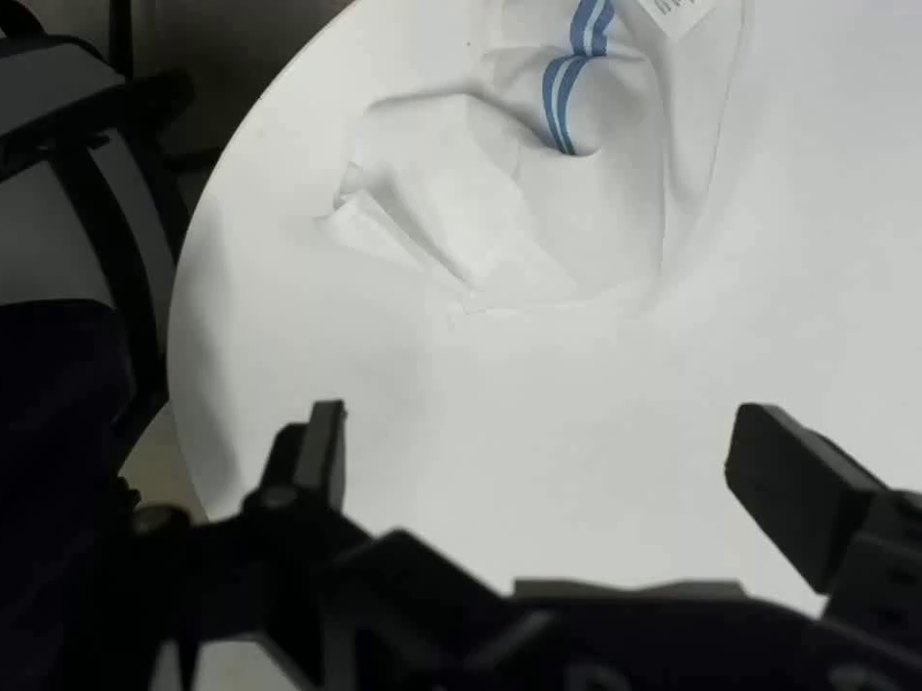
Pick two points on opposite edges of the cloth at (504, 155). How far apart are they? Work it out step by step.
True span ≈ 26.3 cm
Edges: (351, 155), (715, 155)
Apparent span = 715 - 351 = 364 px
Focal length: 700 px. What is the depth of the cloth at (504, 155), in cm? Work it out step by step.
Distance from the camera = focal length * true span / apparent span = 700 * 26.3 / 364 = 50.6 cm
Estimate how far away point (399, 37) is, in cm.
50.3
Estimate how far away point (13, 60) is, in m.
0.759
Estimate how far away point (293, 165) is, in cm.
56.2
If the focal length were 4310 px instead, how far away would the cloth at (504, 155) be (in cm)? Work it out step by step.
Distance from the camera = focal length * true span / apparent span = 4310 * 26.3 / 364 = 311.4 cm
